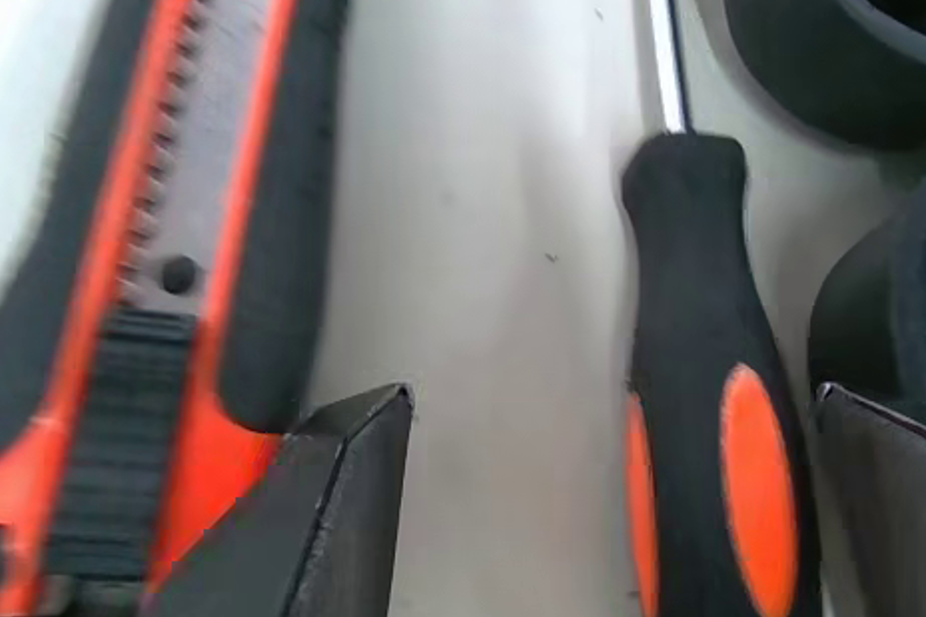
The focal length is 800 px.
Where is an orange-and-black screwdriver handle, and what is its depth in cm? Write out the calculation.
Location: (717, 488)
Edge pixels: (625, 449), (801, 430)
Apparent span = √((801 - 625)² + (449 - 430)²) = 177 px
Physical span ≈ 2.4 cm
Distance = focal length · physical span / apparent span = 800 · 2.4 / 177 = 10.8 cm
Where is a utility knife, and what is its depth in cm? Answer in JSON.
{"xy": [154, 230], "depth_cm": 9.9}
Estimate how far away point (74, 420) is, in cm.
8.8
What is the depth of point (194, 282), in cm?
9.8
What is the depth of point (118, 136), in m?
0.10
